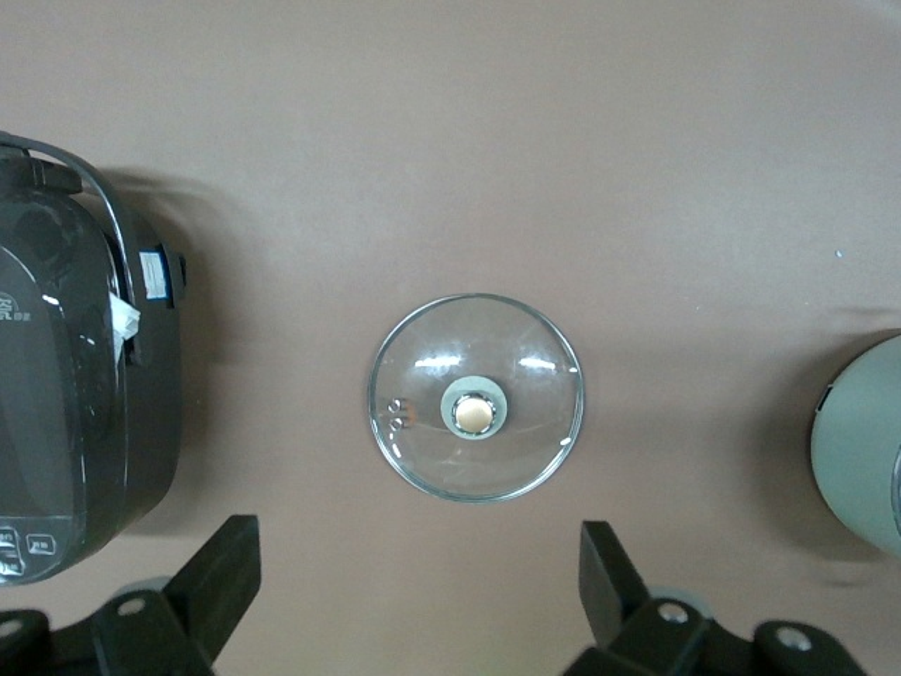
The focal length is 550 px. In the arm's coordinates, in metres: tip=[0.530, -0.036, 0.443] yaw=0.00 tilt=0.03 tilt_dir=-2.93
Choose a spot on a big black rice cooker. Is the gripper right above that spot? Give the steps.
Big black rice cooker: at (71, 409)
Spot straight below the gripper: (456, 362)
Gap right in the image ≈ -0.308 m
Gap up in the image ≈ -0.010 m
Image right, in the arm's axes = (cos(yaw), sin(yaw)) = (cos(0.00), sin(0.00)) = (1.000, 0.000)
Image up, in the arm's axes = (-sin(yaw), cos(yaw)) = (0.000, 1.000)
Move = gap right × image right + gap up × image up = -0.308 × (1.000, 0.000) + (-0.010) × (0.000, 1.000) = (-0.308, -0.010) m
Target = tip + move = (0.530, -0.036) + (-0.308, -0.010) = (0.222, -0.046) m
Length of the move = √((-0.308)² + (-0.010)²) = 0.308 m
Lined up (within 0.02 m)? 0.308 ≥ 0.02, so no
